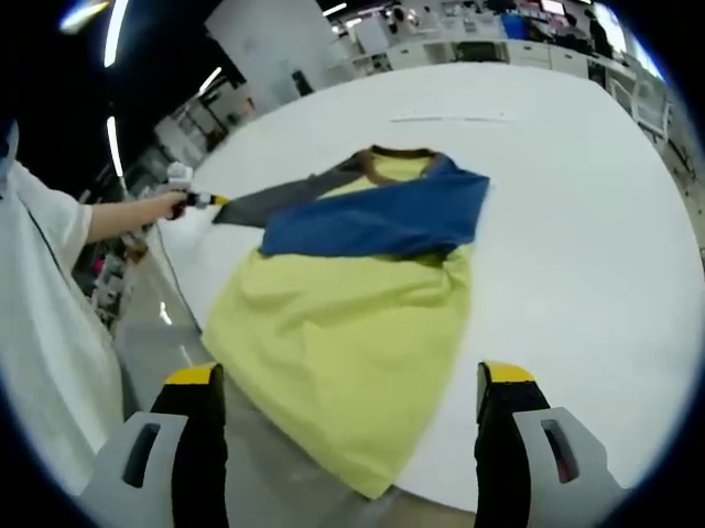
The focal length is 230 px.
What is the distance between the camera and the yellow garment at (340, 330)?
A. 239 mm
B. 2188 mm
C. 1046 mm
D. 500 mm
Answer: A
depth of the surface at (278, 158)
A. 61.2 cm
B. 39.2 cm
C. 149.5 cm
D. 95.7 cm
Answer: A
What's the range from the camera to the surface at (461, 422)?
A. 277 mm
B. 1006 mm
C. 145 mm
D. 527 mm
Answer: C
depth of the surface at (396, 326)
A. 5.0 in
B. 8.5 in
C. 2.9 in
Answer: B
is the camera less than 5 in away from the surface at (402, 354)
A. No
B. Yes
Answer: A
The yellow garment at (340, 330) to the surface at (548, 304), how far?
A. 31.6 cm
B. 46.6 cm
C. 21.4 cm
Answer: C
